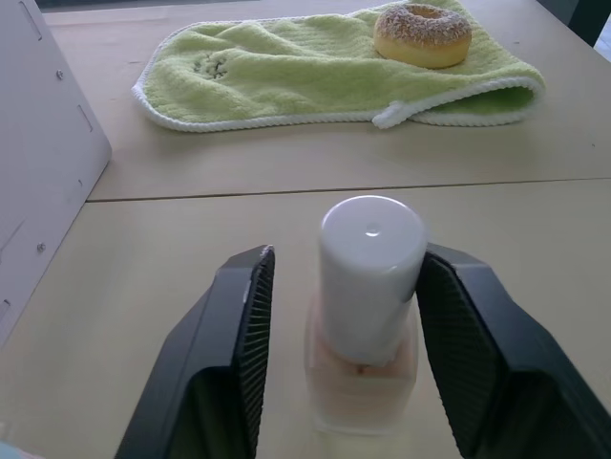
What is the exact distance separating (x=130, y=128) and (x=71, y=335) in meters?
0.177

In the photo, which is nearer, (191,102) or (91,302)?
(91,302)

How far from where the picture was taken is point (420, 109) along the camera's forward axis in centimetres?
26.8

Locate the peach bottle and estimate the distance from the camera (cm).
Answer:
(368,316), 8.6 cm

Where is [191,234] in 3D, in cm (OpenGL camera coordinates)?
(-6.7, -0.5, -21.8)

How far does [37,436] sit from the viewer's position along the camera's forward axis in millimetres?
149

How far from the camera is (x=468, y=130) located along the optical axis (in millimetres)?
271

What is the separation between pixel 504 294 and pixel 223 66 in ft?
1.022

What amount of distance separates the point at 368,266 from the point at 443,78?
241mm

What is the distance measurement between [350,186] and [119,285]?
14.5 centimetres

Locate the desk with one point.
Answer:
[190, 288]

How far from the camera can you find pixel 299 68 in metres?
0.290

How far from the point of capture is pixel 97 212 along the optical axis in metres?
0.236

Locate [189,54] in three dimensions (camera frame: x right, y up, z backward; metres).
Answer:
(-0.110, 0.161, -0.352)

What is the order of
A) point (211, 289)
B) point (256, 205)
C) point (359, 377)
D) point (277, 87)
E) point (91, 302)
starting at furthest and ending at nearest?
point (277, 87), point (256, 205), point (91, 302), point (359, 377), point (211, 289)

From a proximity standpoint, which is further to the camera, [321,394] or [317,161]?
[317,161]

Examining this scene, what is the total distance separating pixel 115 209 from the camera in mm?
237

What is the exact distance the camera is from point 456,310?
70 mm

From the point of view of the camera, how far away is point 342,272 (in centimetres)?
8.0
